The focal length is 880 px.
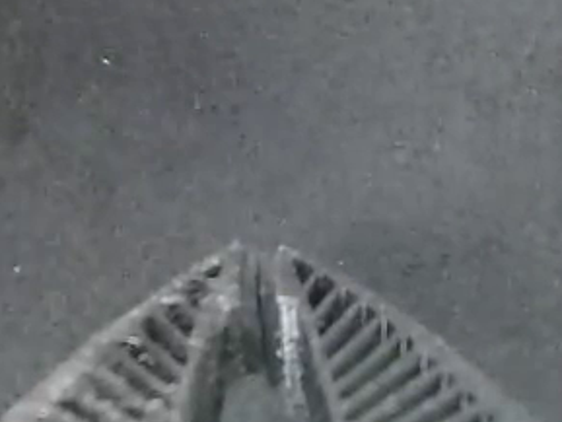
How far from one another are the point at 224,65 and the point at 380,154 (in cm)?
3.6

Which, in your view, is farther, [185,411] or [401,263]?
[401,263]

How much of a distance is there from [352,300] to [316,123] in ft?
0.208

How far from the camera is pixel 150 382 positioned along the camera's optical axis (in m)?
0.107

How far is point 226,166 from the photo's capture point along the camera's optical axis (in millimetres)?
173

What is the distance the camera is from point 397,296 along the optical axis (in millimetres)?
175

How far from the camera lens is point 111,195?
169 mm

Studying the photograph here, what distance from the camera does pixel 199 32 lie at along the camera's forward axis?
0.583 feet

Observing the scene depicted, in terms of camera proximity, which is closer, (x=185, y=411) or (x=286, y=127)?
(x=185, y=411)

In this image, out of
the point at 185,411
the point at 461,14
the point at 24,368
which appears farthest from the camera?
the point at 461,14

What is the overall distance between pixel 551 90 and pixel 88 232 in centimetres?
10.2

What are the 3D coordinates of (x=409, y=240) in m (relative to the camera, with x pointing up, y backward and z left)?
(-0.006, -0.178, -0.026)

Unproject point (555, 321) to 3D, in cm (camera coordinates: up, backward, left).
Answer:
(-2.3, -18.0, -5.6)

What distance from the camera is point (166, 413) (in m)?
0.102

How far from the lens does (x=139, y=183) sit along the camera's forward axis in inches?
6.69

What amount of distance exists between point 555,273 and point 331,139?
0.179 feet

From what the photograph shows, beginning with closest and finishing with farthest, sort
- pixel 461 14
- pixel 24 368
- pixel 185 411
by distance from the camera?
pixel 185 411, pixel 24 368, pixel 461 14

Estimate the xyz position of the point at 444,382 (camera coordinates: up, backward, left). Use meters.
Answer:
(-0.020, -0.105, -0.019)

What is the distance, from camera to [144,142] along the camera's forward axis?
171 millimetres

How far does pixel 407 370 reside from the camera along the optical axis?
0.351 feet

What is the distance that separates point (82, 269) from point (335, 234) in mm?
48

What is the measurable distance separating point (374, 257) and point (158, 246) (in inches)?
1.67
